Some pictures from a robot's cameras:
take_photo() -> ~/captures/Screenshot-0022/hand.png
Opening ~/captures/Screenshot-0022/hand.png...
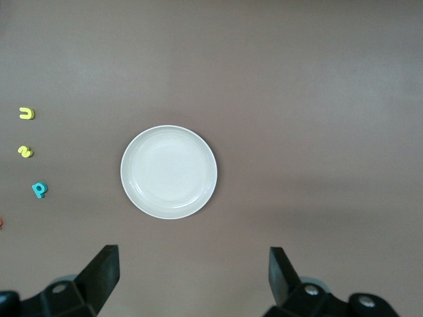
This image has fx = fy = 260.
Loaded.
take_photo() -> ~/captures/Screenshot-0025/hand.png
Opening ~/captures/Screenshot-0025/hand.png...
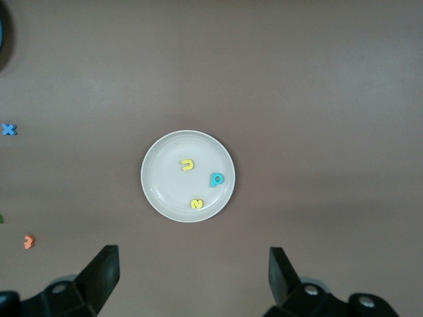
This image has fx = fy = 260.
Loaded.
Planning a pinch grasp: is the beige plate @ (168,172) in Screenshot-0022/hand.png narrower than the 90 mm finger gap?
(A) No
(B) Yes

(A) No

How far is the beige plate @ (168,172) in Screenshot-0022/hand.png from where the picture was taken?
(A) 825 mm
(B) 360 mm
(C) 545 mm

(C) 545 mm

